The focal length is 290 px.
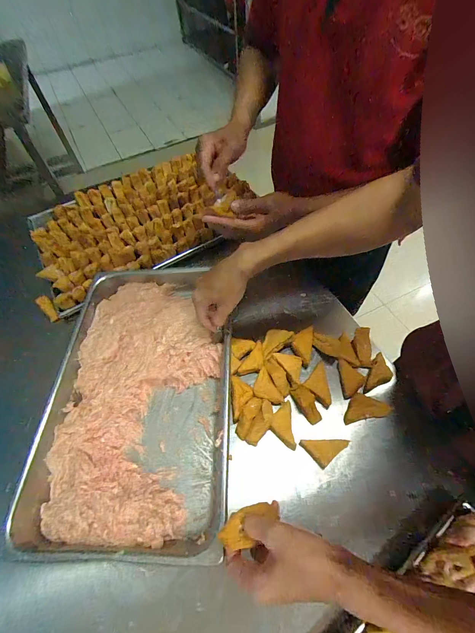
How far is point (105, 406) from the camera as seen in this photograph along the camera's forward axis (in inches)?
21.22

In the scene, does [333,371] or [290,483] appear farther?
[333,371]

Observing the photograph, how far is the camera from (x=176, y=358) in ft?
1.877

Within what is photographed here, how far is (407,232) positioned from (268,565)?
463 mm

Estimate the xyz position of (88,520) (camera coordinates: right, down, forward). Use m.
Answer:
(-0.222, 0.304, 0.429)

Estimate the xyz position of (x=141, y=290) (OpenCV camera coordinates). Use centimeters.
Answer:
(-22.5, -6.0, 67.6)

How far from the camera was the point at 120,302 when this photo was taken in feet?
2.168

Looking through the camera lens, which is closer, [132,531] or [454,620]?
[454,620]

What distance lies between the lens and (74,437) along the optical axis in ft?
1.673

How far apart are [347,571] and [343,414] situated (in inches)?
11.07

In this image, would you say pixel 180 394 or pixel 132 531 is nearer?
pixel 132 531

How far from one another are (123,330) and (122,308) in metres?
0.057

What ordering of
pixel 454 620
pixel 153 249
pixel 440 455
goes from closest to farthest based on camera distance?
pixel 454 620 → pixel 440 455 → pixel 153 249

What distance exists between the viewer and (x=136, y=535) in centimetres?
41.2

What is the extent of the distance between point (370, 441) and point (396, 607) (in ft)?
0.927

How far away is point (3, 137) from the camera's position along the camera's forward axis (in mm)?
1571

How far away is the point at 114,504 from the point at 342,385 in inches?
17.33

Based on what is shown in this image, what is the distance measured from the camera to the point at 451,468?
0.470 metres

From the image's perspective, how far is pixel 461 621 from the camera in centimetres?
24.0

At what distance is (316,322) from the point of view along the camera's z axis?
67.3 cm

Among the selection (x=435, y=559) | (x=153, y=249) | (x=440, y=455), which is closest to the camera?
(x=435, y=559)

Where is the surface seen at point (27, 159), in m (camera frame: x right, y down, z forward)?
(-1.194, -0.889, 1.635)

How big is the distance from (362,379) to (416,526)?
23.3cm
